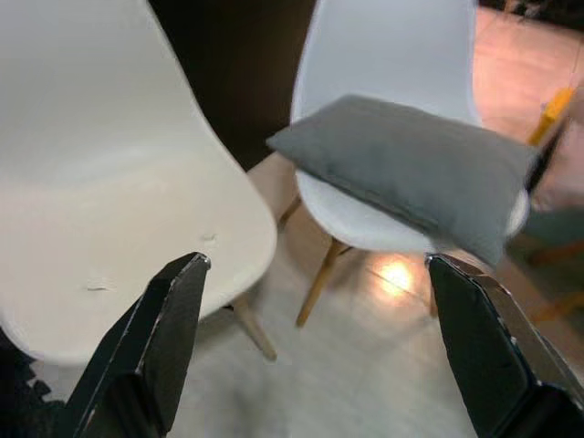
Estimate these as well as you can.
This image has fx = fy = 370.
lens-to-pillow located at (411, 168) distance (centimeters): 57
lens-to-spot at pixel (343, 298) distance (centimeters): 98
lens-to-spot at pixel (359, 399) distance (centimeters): 81
